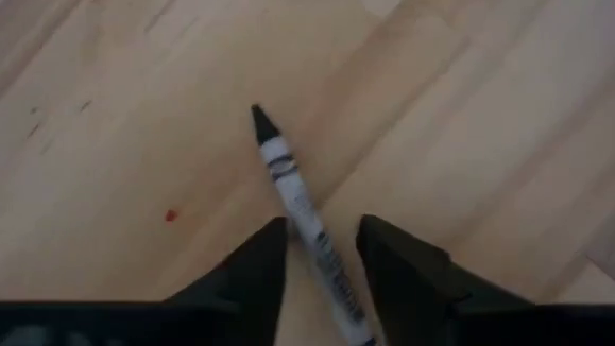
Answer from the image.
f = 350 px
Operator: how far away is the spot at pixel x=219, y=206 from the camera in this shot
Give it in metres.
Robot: 0.101 m.
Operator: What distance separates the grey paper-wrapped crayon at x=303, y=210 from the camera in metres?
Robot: 0.095 m.
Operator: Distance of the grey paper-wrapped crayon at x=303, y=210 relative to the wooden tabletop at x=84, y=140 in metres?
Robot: 0.071 m.
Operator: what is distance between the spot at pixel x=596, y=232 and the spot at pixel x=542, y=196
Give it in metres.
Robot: 0.017 m.
